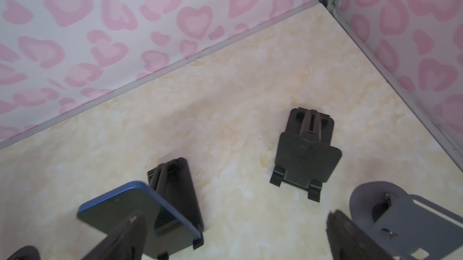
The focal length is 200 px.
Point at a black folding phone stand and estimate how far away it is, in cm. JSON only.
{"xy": [308, 158], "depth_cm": 23.8}
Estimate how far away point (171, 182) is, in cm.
32.6
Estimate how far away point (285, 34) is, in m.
0.41
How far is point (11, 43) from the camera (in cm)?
31.5
